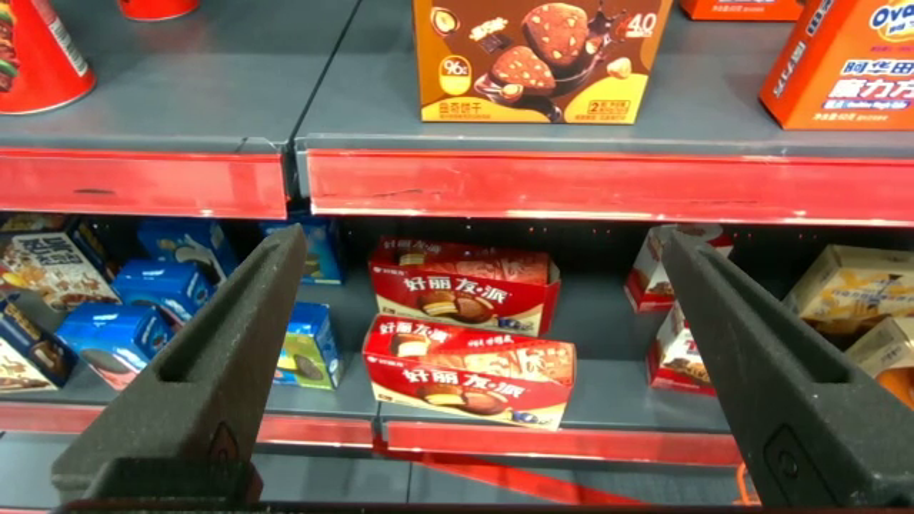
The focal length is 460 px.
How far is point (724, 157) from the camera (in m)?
0.270
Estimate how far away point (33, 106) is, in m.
0.306
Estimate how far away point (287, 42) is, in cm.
37.1
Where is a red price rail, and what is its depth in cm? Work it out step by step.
Position in the image: (600, 186)
Edge pixels: (610, 220), (612, 154)
Apparent size = √((612 - 610)² + (220 - 154)²) = 66 px
Real size ≈ 4.2 cm
Distance = focal length × real size / apparent size = 460 × 4.2 / 66 = 29.3 cm
